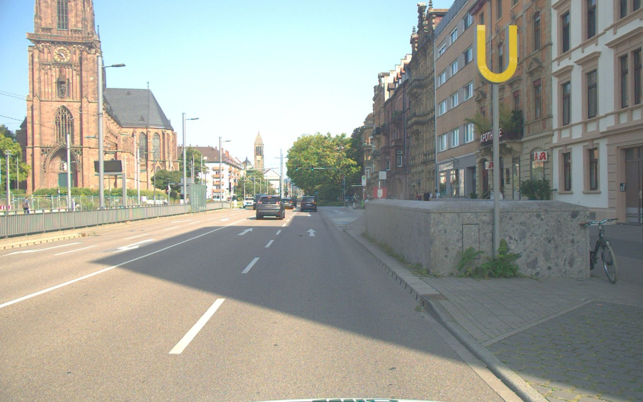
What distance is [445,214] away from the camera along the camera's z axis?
1011cm

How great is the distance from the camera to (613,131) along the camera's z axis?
2332 cm

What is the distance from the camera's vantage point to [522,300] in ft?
25.5

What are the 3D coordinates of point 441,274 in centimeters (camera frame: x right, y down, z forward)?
(213, 136, 1000)

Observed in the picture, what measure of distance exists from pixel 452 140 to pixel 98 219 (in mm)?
33112

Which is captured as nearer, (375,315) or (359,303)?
(375,315)

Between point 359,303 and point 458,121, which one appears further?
point 458,121

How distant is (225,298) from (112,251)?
9268mm

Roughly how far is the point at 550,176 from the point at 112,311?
1072 inches

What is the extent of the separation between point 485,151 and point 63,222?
27212 millimetres

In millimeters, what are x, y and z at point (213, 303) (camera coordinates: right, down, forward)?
(-1689, 1498, 8086)

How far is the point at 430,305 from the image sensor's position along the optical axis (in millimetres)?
7696

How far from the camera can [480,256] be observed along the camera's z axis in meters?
10.1

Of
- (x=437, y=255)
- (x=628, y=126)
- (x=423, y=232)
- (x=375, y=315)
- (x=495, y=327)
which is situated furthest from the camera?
(x=628, y=126)

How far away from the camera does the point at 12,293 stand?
28.6 feet

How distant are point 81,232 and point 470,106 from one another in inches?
1220

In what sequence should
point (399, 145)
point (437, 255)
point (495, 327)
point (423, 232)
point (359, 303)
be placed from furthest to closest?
point (399, 145)
point (423, 232)
point (437, 255)
point (359, 303)
point (495, 327)

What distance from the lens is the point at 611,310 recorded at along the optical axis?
740 centimetres

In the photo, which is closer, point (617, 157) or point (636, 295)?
point (636, 295)

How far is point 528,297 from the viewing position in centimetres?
803

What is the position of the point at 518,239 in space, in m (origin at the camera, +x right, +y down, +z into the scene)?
(3.62, 0.74, 10.19)

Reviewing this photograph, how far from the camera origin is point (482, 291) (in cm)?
834

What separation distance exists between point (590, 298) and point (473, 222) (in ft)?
8.44
